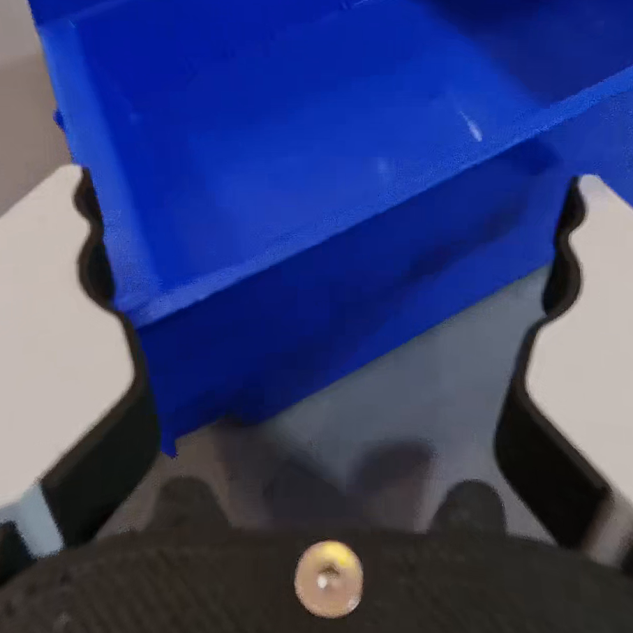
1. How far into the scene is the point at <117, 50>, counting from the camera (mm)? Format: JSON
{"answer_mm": 253}
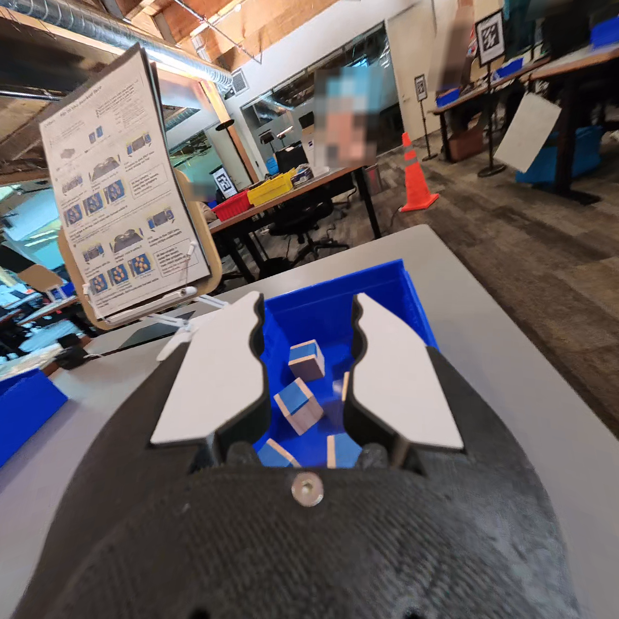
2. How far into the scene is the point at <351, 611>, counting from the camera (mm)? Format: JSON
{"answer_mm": 38}
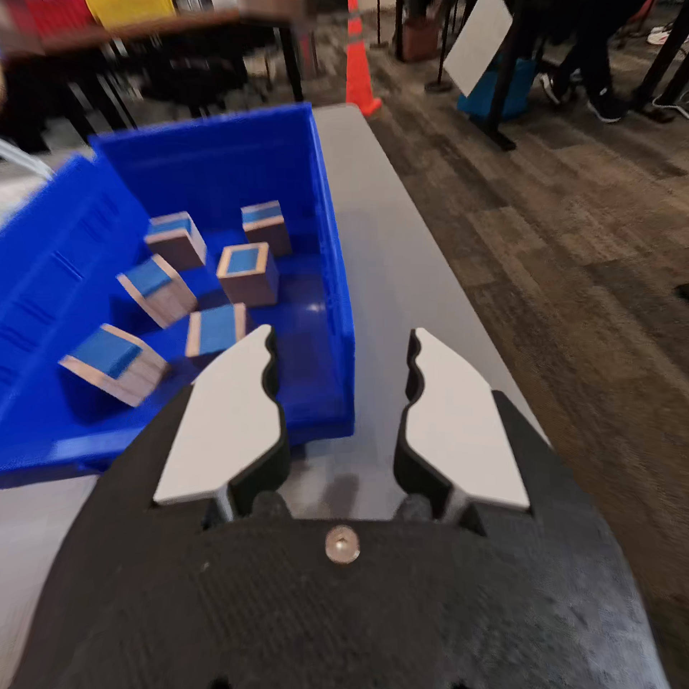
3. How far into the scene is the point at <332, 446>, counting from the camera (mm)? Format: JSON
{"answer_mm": 188}
